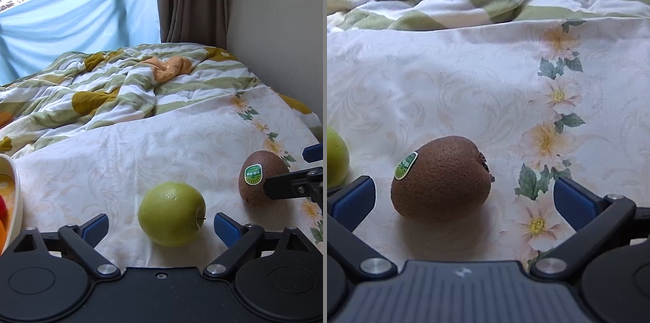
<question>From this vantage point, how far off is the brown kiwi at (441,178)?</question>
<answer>162 millimeters.</answer>
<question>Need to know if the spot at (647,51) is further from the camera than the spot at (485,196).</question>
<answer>Yes.</answer>
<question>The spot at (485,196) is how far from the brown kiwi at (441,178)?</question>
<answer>28 millimeters.</answer>
